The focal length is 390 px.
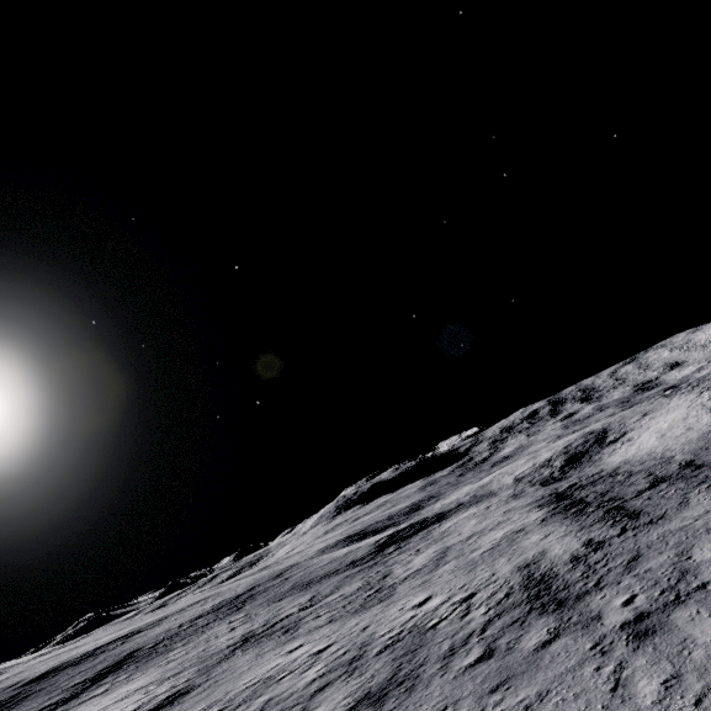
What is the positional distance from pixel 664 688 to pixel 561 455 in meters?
47.3

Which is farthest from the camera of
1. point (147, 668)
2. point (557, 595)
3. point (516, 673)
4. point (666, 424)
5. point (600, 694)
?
point (666, 424)

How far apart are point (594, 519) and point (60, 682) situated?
2059 inches

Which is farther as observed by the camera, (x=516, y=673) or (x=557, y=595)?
(x=557, y=595)

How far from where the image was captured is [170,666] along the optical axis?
98.0 ft

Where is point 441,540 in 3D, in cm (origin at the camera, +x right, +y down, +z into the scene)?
(717, 1556, 3300)

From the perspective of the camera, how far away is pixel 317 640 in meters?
21.7

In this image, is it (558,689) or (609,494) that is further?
(609,494)

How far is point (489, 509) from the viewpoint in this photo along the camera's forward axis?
37572 millimetres

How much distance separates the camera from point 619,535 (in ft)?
59.0

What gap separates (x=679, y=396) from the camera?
49595mm

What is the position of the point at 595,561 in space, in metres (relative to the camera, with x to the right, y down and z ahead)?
(9.79, 8.47, 16.25)

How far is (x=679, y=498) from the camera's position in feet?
64.7

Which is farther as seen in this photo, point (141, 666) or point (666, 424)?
point (666, 424)

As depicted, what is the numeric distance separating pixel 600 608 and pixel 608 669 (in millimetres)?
3460

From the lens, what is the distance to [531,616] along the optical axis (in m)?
13.9

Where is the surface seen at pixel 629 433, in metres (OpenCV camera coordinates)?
(30.50, 8.85, 44.57)

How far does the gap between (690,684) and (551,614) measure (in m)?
5.91

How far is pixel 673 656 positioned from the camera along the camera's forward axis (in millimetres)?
9012

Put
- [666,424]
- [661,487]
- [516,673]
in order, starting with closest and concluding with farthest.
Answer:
1. [516,673]
2. [661,487]
3. [666,424]

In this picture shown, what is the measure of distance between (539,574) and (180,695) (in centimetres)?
2106

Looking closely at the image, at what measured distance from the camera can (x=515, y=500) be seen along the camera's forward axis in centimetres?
3664

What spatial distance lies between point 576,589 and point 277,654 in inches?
660
